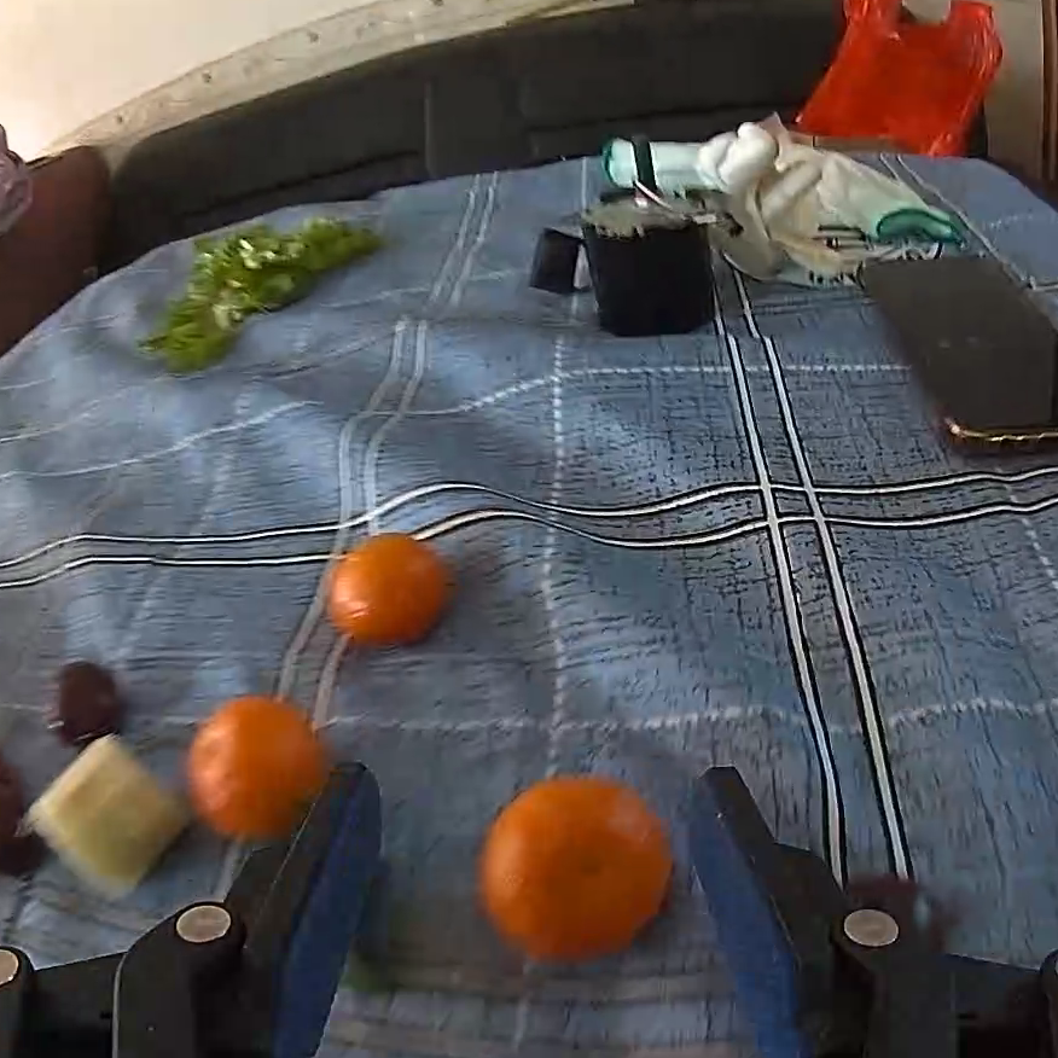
Guess how far the red bag is from the lens. Measure in metres.
The red bag sits about 0.703m away.
Q: distance between the white cloth near (797, 203) and the orange near (574, 867) in metres?
I'd say 0.311m.
Camera-to-white cloth range in metres?
Approximately 0.300m.
In this picture, how far from the camera is the orange in metres?
Around 0.132m.
In terms of distance to the camera, which is greater: the black cup or the phone?
The black cup.
